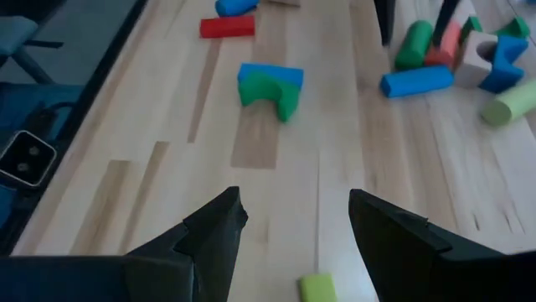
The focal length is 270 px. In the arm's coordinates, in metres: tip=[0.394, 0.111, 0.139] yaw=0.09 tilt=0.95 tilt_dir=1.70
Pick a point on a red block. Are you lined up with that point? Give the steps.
Red block: at (229, 26)
Going straight down, the gripper lands at: (297, 268)
Error right in the picture ~ -0.077 m
Error up in the picture ~ 0.305 m
Picture right, in the arm's axes = (cos(yaw), sin(yaw)) = (cos(0.09), sin(0.09)) = (0.996, 0.090)
Picture up, in the arm's axes = (-sin(yaw), cos(yaw)) = (-0.090, 0.996)
Move = error right * picture right + error up * picture up = -0.077 * (0.996, 0.090) + 0.305 * (-0.090, 0.996) = (-0.104, 0.297) m
Goal = tip + move = (0.394, 0.111) + (-0.104, 0.297) = (0.290, 0.408) m
Length of the move = sqrt((-0.104)**2 + 0.297**2) = 0.315 m
Lined up (within 0.02 m)? 0.315 >= 0.02, so no
